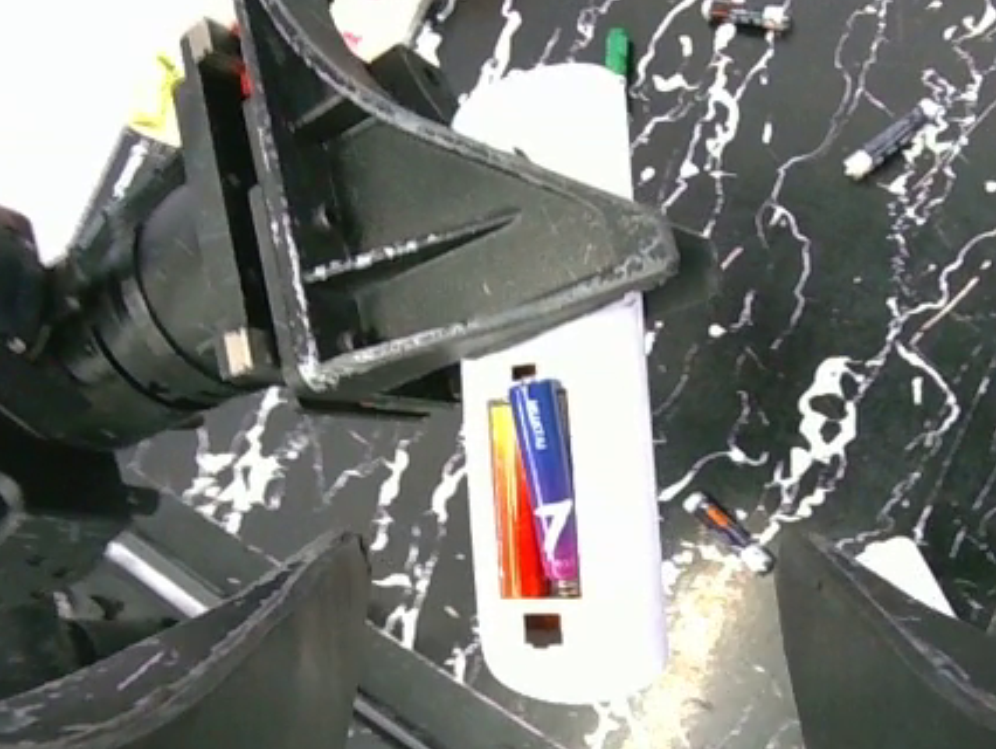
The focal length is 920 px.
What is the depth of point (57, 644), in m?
0.404
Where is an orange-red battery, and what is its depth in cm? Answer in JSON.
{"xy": [522, 576], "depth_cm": 19.8}
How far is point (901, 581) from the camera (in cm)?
35.2
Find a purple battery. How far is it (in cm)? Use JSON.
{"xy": [534, 396], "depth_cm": 19.3}
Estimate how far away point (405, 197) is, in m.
0.203
